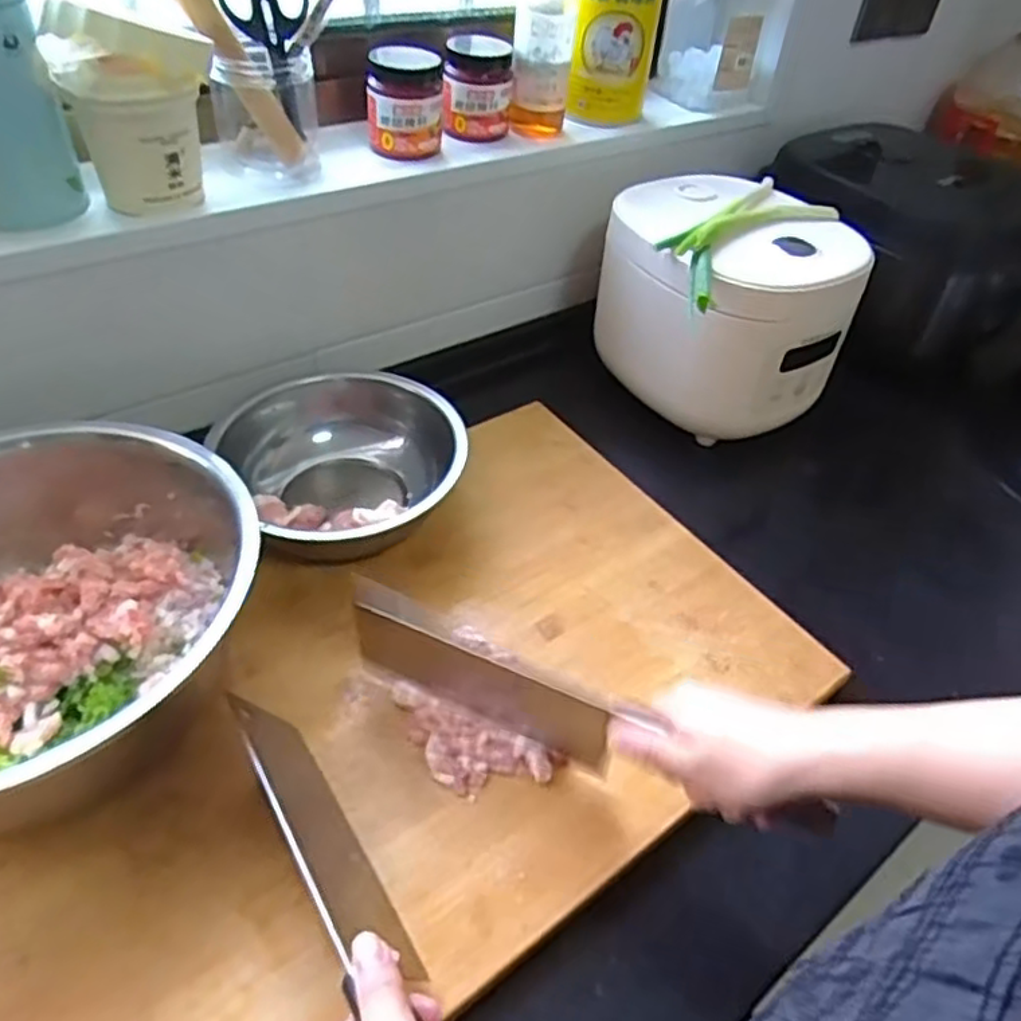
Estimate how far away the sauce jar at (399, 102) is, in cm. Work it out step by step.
Edges: (404, 44), (404, 162)
Real size ≈ 10.9 cm
Apparent size = 162 - 44 = 118 px
Focal length ≈ 770 px
Depth = focal length × real size / apparent size = 770 × 10.9 / 118 = 71.1 cm
